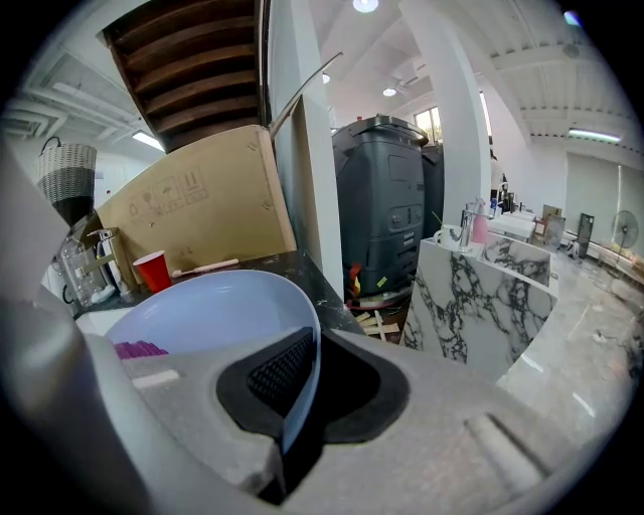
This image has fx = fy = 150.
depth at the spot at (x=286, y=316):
148 mm.
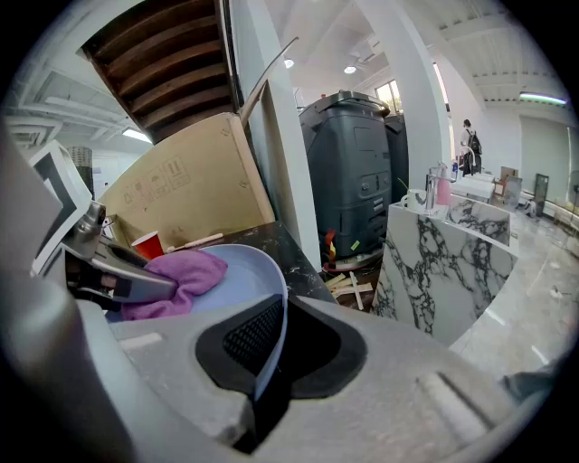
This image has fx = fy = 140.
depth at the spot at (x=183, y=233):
331 mm.
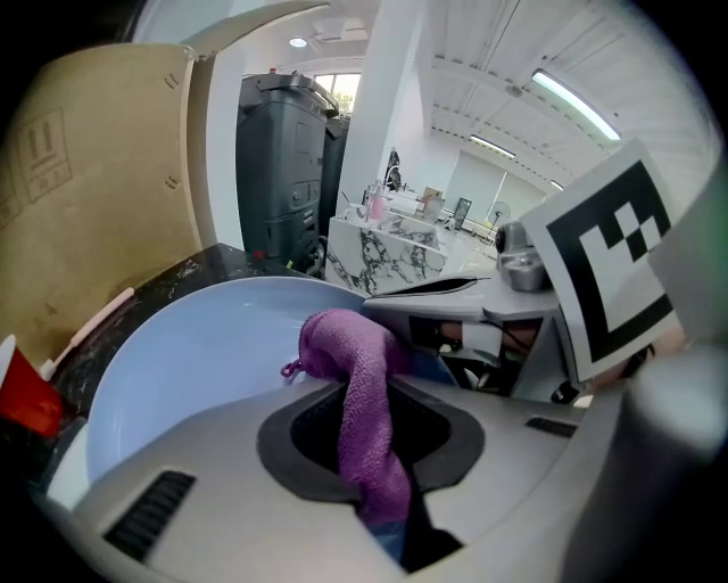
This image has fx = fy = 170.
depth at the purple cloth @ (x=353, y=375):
87 mm.
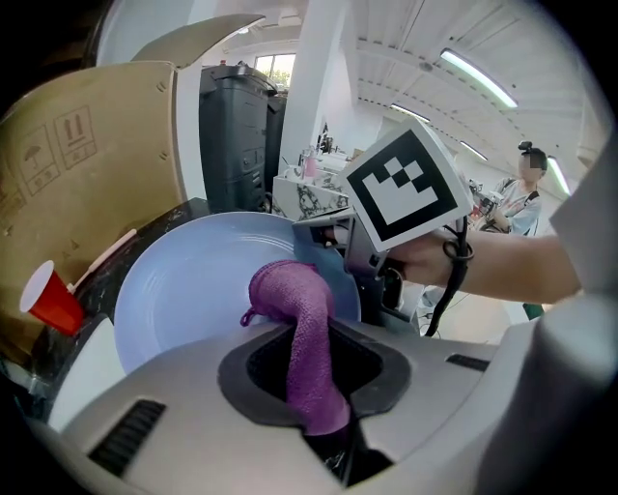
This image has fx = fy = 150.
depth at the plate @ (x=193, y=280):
155 mm.
